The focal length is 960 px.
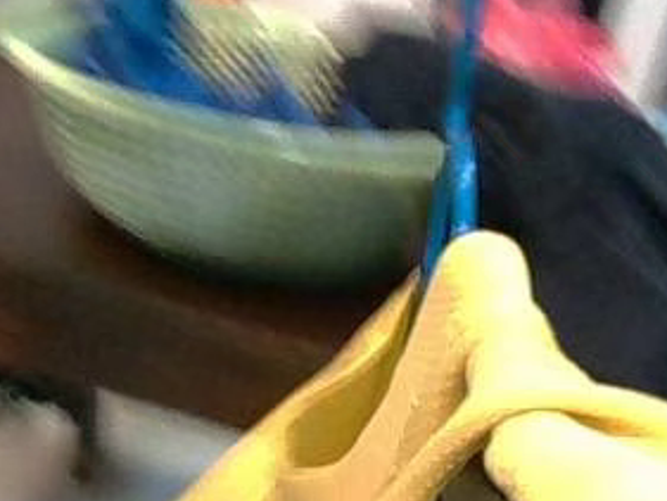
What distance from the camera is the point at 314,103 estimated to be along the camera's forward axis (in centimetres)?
71.6

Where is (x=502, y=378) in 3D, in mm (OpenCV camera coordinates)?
(18, 13, 98)

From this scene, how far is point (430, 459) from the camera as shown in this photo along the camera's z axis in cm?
9.8

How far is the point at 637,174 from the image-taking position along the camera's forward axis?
0.510 m

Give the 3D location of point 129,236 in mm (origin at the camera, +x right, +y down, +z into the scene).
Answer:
(-115, -8, 559)

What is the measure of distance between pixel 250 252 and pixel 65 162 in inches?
4.44

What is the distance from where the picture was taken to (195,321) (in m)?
0.495

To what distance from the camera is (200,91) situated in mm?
670

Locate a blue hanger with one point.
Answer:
(461,65)

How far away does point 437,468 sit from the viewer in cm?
9.7

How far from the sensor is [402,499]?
0.331ft

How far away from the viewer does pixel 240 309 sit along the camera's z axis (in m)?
0.504
